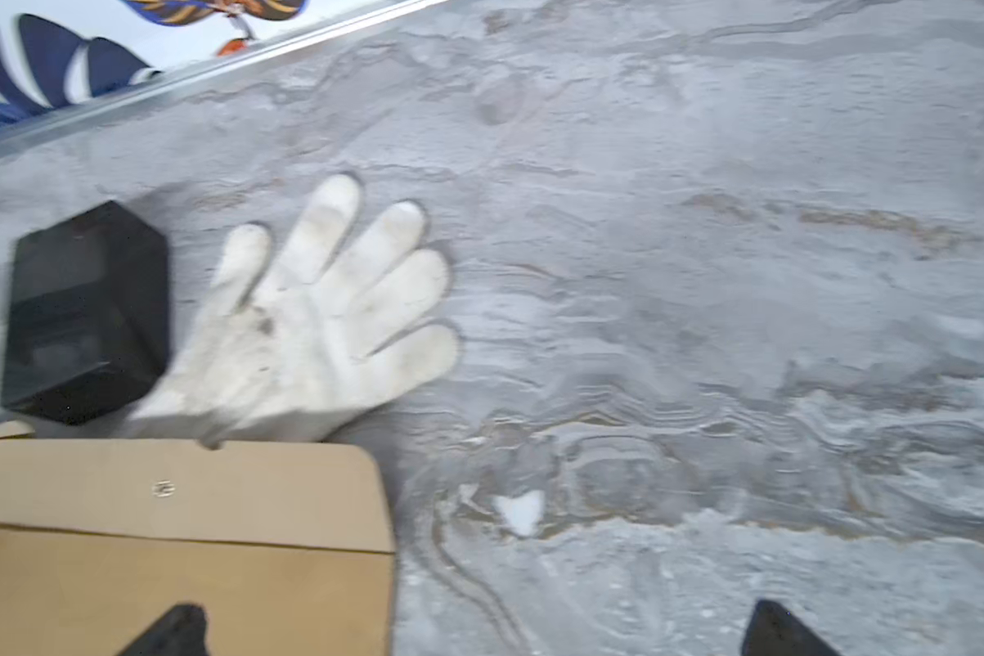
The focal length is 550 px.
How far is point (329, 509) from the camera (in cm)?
25.2
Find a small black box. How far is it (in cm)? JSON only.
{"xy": [87, 356], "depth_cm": 28.5}
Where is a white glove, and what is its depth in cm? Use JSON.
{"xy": [288, 362], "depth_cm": 30.0}
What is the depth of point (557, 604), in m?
0.230
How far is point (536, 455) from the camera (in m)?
0.255
